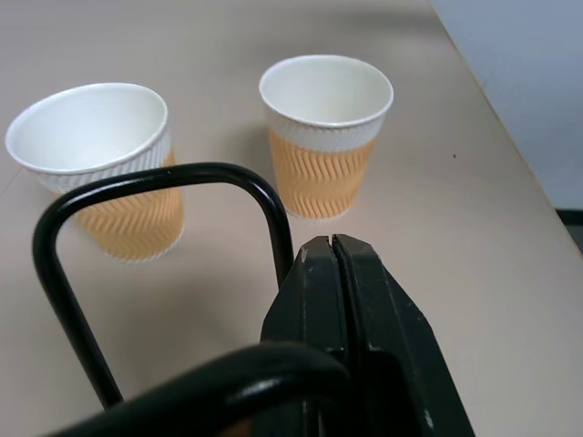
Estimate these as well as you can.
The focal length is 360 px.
[request] Next: overall length of the paper cup located at (326, 102).
[reply] 3.8 inches
[request] Does the paper cup located at (326, 102) stretch wider than 1 inch? Answer yes or no.
[reply] Yes
[request] Guess how far the paper cup located at (326, 102) is from the lens.
[reply] 9.2 inches
